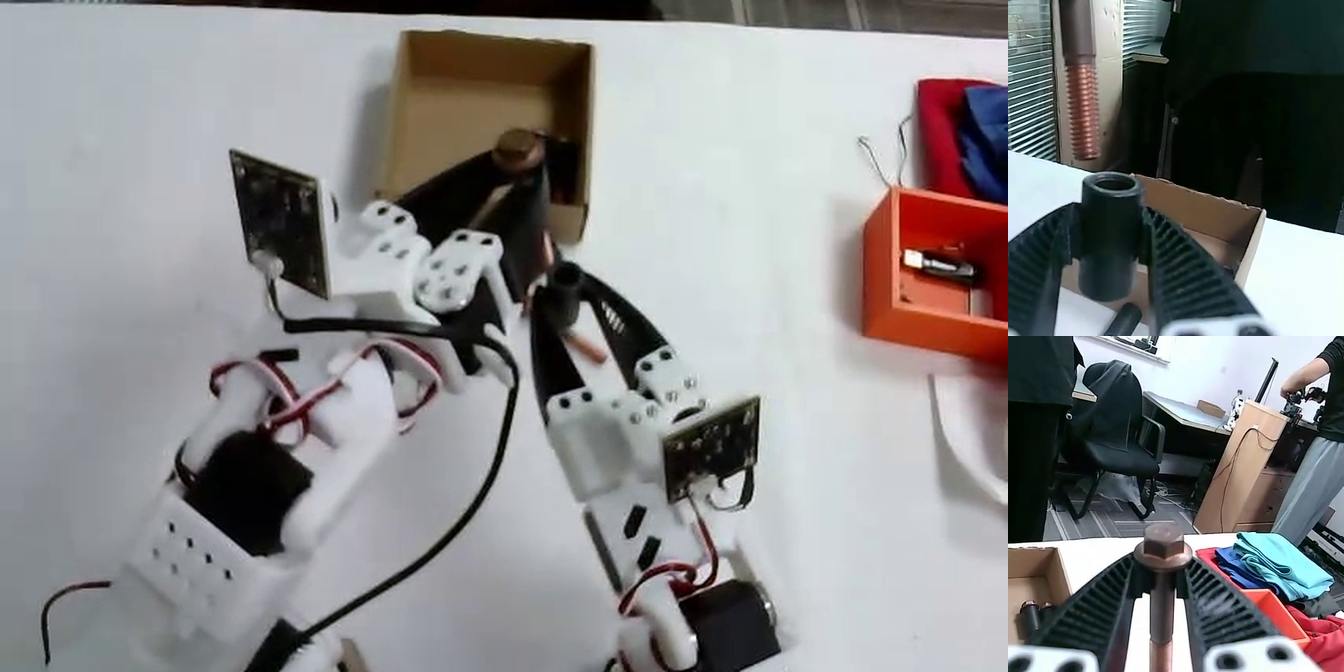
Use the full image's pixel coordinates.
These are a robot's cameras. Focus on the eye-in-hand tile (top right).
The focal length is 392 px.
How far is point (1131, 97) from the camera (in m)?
1.575
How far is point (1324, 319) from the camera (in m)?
0.338
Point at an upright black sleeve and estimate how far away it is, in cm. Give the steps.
Pixel: (1111, 248)
Edge pixels: (1104, 302), (1116, 172)
Span in the image = √((1116 − 1104)² + (302 − 172)²) = 131 px
True span ≈ 4.5 cm
Depth = focal length × true span / span in the image = 392 × 4.5 / 131 = 13.5 cm
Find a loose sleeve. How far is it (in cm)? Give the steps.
Pixel: (1122, 327)
Edge pixels: (1112, 320), (1132, 332)
Span in the image = √((1132 − 1112)² + (332 − 320)²) = 23 px
True span ≈ 1.7 cm
Depth = focal length × true span / span in the image = 392 × 1.7 / 23 = 29.0 cm
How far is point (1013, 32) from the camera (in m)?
1.013
